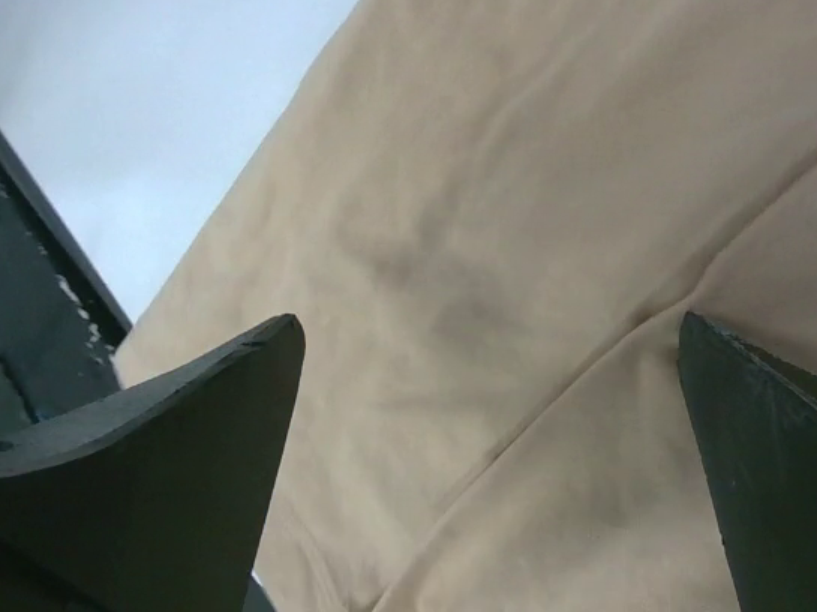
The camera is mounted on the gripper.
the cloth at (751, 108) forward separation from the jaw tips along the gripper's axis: 1.3 in.
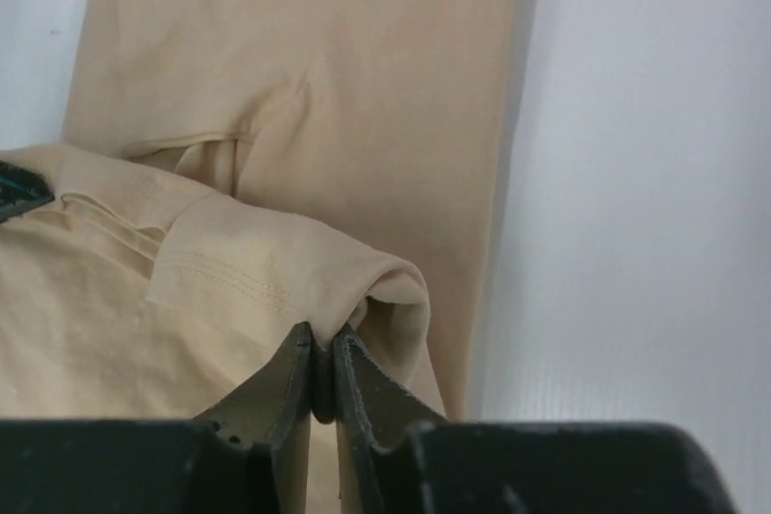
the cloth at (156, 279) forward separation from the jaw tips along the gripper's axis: 1.6 in.
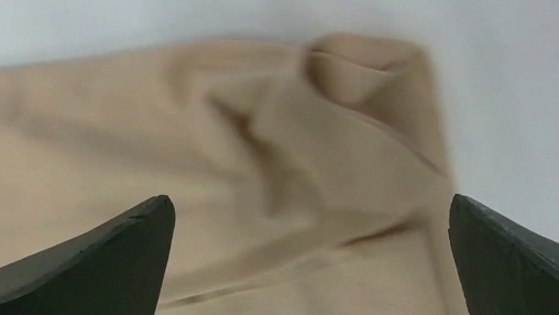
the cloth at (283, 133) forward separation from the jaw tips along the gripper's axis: 2.3 in.
